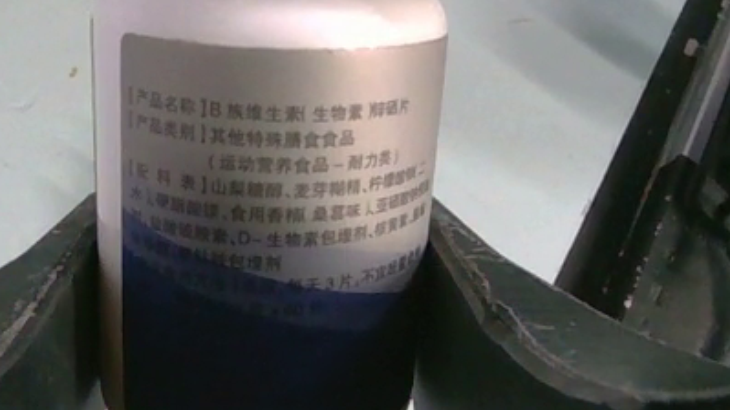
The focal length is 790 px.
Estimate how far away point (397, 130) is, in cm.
10.7
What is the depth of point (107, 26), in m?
0.109
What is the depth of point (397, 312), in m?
0.113
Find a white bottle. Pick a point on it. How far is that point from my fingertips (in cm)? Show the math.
Where the fingertips would meet: at (269, 215), depth: about 14.9 cm
White bottle: at (269, 50), depth: about 9.9 cm
Forward = object depth - fingertip depth = 9.9 - 14.9 = -5.0 cm
Right of the fingertips: about 0.1 cm
Down from the fingertips: about -2.7 cm
Distance = sqrt(forward^2 + right^2 + down^2) = sqrt((-5.0)^2 + 0.1^2 + (-2.7)^2) = 5.7 cm
